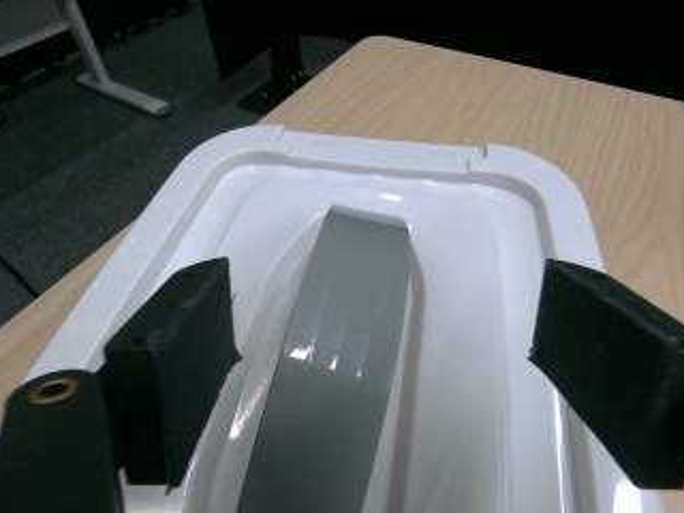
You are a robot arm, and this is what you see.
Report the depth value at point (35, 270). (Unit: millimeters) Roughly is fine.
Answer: 1241 mm.
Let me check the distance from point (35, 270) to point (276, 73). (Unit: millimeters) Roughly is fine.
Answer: 1001 mm.
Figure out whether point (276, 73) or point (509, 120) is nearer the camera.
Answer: Point (509, 120).
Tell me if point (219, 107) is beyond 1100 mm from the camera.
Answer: Yes.
